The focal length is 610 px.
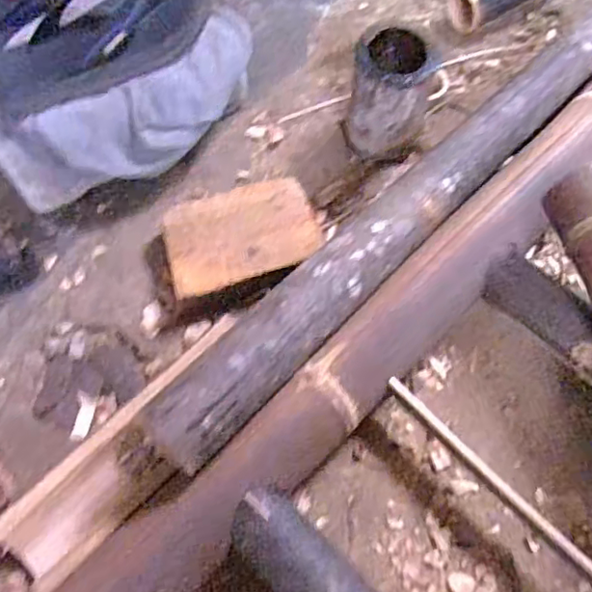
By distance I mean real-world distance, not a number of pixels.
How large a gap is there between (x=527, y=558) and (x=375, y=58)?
0.539 meters

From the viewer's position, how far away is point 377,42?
2.229 ft

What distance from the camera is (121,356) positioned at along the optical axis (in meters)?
0.647

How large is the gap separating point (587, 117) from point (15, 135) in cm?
63.0

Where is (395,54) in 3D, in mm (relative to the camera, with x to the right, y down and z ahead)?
(112, -271, 682)

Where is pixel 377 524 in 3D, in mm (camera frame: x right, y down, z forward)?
(77, 216, 572)

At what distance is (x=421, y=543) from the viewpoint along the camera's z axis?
0.564 meters

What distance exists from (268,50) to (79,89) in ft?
0.963

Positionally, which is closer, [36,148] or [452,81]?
[36,148]

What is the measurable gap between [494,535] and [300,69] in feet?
2.007

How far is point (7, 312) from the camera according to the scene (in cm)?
64.5

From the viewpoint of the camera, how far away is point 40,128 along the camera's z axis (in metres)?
0.625

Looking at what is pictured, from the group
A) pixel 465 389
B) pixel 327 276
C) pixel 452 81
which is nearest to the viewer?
pixel 327 276

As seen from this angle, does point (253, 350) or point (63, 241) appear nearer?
point (253, 350)

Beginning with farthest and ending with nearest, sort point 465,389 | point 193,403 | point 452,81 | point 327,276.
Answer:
point 452,81 → point 465,389 → point 327,276 → point 193,403

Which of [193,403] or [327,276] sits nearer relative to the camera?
[193,403]

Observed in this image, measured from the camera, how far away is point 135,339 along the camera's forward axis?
0.650 metres

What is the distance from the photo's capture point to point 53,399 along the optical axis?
2.043ft

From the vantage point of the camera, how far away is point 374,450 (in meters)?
0.599

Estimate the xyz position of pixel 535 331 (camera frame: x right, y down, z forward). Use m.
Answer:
(0.257, 0.038, 0.652)

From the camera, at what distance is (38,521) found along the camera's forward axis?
1.751 ft

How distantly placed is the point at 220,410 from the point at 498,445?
29.8 centimetres

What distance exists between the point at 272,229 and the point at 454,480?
31.2 centimetres
